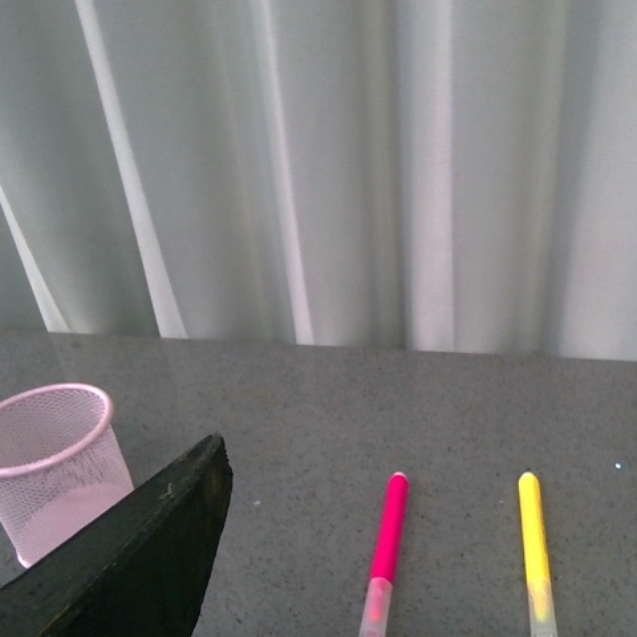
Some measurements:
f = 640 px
If a laser dot intended for the pink pen at (397, 504) fell on the yellow marker at (538, 576), would the dot be off to the right or left of where it should be? Answer in JSON.
=> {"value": "right"}
In image coordinates where x increases rightward, what sign, negative or positive, does the horizontal displacement from the yellow marker at (538, 576) to the cup at (37, 427) have? Answer in JSON.
=> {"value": "negative"}
Which direction, left or right, do you sweep the cup at (37, 427) to get it farther from the gripper, as the camera sees it? Answer in JSON.
=> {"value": "left"}
If the photo is rotated 90 degrees clockwise, which ends up farther right: the yellow marker at (538, 576) or the cup at (37, 427)? Answer in JSON.
=> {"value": "the cup"}
